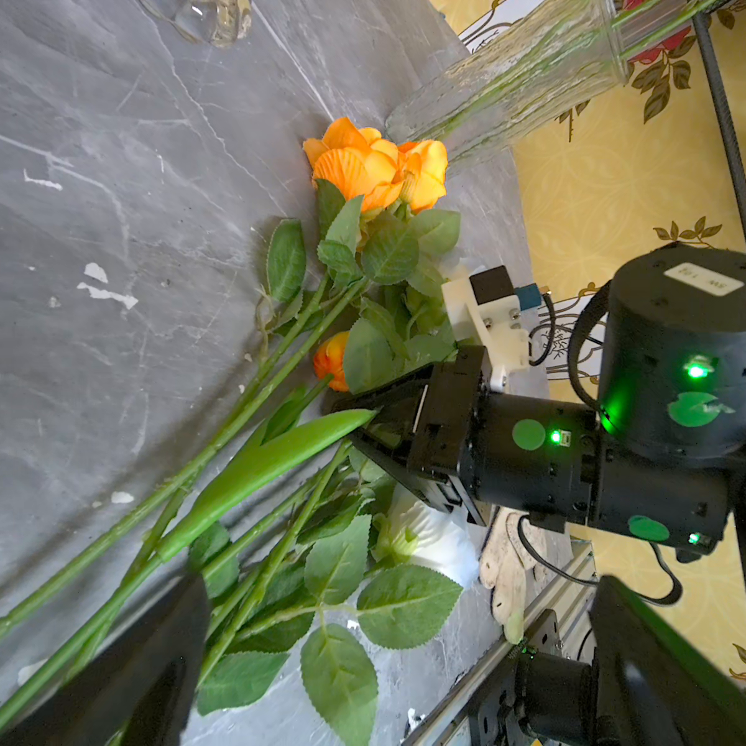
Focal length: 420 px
Measured against the claw, the leaf at x=339, y=677 lies left.
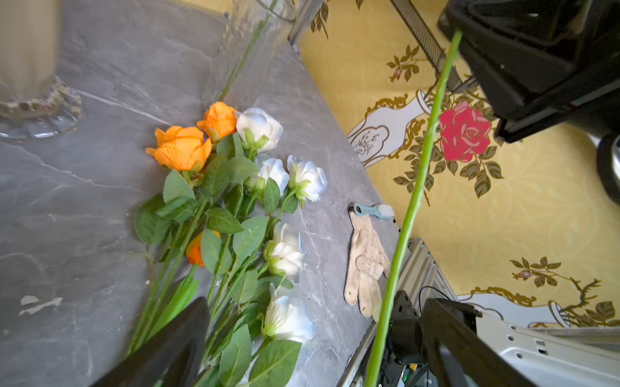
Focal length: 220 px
Measured against the claw, the cream-white bloom at x=259, y=129 lies left.
